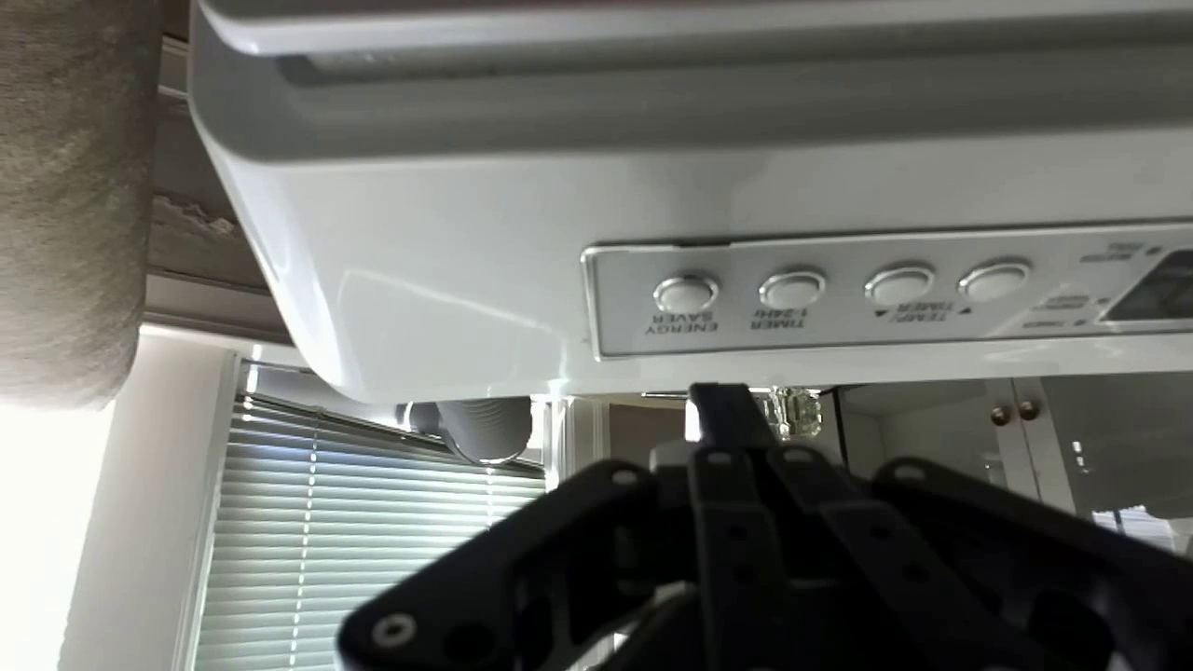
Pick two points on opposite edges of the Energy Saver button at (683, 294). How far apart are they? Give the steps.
Actual span ≈ 1.6 cm
Edge pixels: (652, 294), (718, 294)
Apparent span = 718 − 652 = 66 px
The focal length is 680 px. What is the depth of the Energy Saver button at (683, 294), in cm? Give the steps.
Distance = focal length × actual span / apparent span = 680 × 1.6 / 66 = 16.5 cm
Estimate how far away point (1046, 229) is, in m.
0.153
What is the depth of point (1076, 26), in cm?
12.5
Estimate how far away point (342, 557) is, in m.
1.083
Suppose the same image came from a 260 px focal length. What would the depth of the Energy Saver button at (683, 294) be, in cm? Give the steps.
Distance = focal length × actual span / apparent span = 260 × 1.6 / 66 = 6.3 cm
